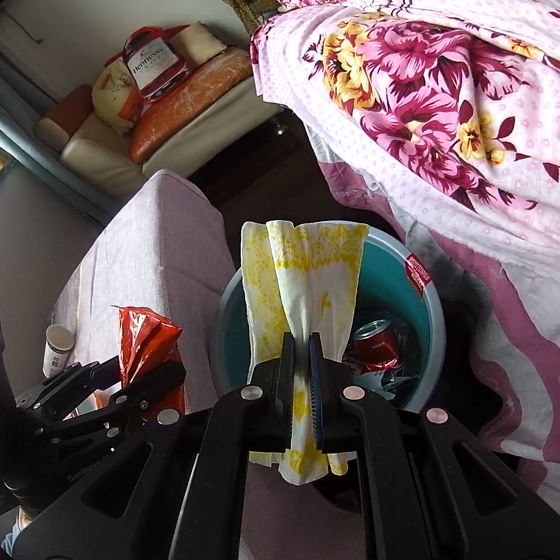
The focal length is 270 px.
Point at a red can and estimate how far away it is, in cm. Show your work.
Position in the image: (377, 344)
Opposite edges: (357, 352), (397, 340)
Size in pixels = sqrt((397 - 357)^2 + (352 - 340)^2) = 42 px
True size ≈ 5.4 cm
Distance from the camera = focal length * true size / size in pixels = 270 * 5.4 / 42 = 34.7 cm
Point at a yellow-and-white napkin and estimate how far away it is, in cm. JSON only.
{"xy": [305, 272], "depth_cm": 12.5}
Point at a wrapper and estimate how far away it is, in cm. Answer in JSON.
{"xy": [148, 342], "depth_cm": 13.1}
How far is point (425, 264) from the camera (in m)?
0.311
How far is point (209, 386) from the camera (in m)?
0.235
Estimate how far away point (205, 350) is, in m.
0.265
